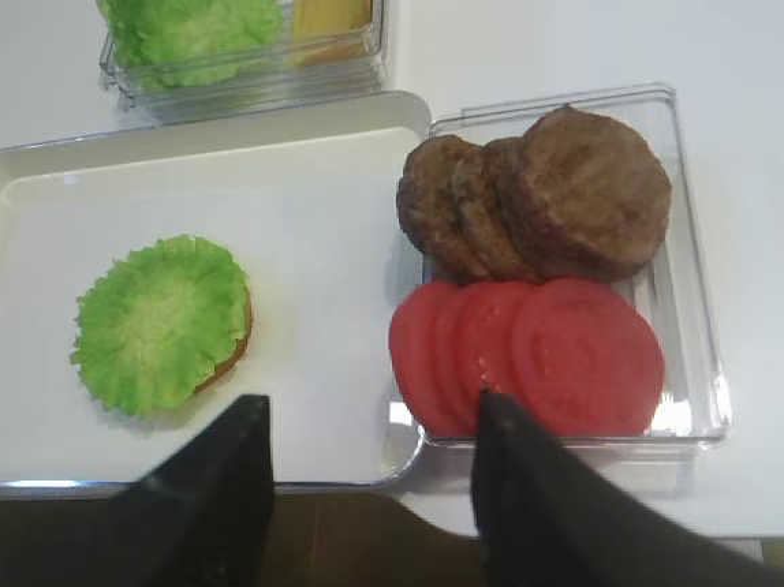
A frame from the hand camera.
What translation, in inches, carries the fingertip point onto the frilly green lettuce leaf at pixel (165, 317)? Express it along the camera axes: x right, y down, z forward. Answer: (-5.0, -0.7, 11.3)
What is the position of the red tomato slice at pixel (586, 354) in inches, measured from the camera along the axes x right, y down, z forward? Answer: (4.1, 0.9, 12.8)
